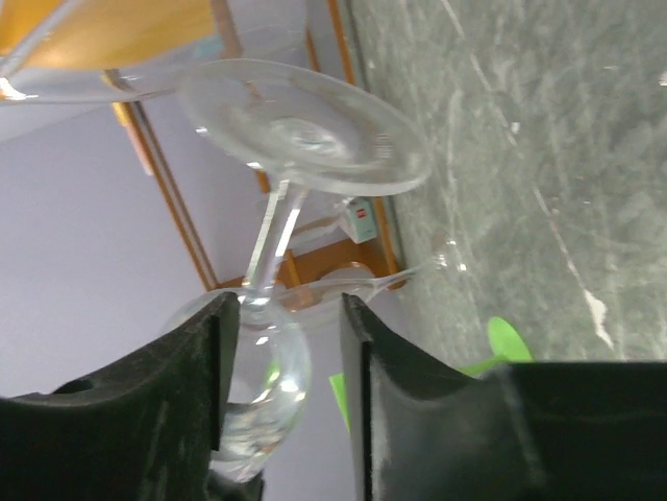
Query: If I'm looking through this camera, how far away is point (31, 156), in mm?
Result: 816
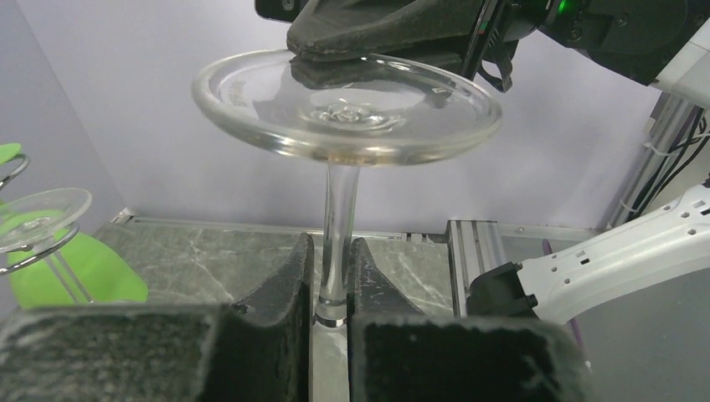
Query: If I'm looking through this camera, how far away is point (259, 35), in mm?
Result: 542
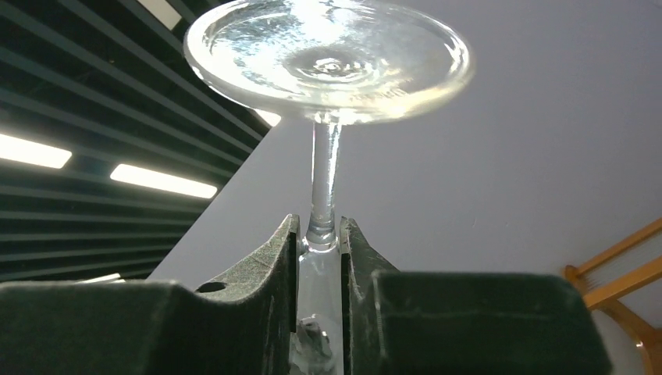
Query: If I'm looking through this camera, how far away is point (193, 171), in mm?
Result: 3318
